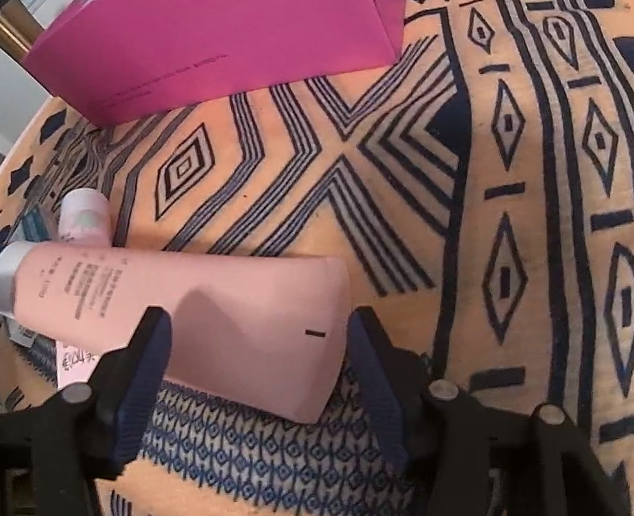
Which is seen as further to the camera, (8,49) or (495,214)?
(8,49)

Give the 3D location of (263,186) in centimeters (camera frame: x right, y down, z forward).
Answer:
(-2.5, -3.4, 18.1)

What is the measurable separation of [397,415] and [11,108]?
4.447ft

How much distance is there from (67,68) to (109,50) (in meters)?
0.058

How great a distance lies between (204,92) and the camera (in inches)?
9.47

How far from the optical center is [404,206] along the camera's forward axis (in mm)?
143

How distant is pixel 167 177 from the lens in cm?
22.1

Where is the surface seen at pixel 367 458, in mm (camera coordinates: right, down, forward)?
(17, 59, 105)

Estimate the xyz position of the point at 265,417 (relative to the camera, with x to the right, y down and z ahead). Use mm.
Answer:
(-16, 54, 123)

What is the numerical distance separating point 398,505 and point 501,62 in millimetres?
177

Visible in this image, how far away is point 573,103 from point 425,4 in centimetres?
12.2

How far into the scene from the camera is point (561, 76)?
13.3cm

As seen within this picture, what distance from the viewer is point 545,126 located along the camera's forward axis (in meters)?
0.129

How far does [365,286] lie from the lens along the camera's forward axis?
135mm

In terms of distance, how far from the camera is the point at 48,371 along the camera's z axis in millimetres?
183

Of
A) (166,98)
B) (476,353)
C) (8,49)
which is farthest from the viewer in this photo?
(8,49)

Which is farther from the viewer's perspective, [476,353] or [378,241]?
[378,241]

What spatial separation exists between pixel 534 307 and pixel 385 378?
0.054m

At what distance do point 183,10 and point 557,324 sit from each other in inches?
8.70

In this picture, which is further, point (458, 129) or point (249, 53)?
point (249, 53)

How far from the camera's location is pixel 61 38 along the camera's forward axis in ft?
0.655

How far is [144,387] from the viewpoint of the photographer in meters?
0.085

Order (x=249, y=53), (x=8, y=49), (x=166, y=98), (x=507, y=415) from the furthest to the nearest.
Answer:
(x=8, y=49) > (x=166, y=98) > (x=249, y=53) > (x=507, y=415)
